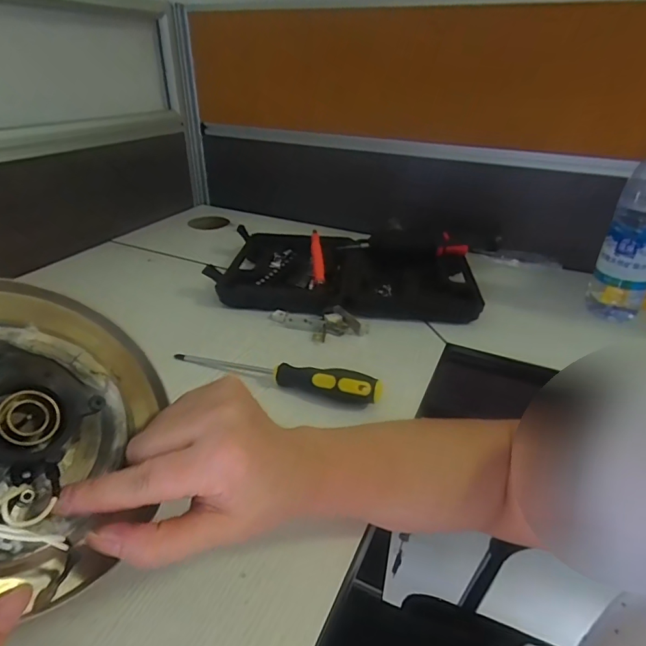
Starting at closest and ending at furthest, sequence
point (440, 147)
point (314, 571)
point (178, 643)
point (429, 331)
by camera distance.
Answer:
point (178, 643) < point (314, 571) < point (429, 331) < point (440, 147)

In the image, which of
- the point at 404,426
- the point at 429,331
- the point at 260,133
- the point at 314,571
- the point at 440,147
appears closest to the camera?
the point at 314,571

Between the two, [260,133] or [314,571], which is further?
[260,133]

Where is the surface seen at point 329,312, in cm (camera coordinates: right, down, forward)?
(0.8, -1.3, 55.3)

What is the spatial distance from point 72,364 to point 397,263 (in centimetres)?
50.1

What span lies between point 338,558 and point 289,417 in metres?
0.156

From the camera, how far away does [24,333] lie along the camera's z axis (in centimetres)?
22.3

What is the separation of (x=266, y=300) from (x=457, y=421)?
0.944 ft

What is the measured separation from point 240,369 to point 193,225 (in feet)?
1.537

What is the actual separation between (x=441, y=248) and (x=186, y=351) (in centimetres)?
39.2

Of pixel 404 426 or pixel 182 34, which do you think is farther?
pixel 182 34

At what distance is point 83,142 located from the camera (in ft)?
2.204

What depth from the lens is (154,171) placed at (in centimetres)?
80.9

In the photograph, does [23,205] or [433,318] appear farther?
[23,205]

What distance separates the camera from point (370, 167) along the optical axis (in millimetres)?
755

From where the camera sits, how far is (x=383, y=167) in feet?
2.433

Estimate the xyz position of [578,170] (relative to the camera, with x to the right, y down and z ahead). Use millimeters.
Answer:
(359, -213, 620)

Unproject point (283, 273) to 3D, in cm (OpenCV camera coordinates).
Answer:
(-5.3, -6.7, 59.7)

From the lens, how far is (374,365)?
0.471 metres

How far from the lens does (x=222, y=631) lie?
25.4 cm

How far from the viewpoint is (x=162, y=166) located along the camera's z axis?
0.828 metres

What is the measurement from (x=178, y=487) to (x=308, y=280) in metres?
0.431

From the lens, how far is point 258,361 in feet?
1.511
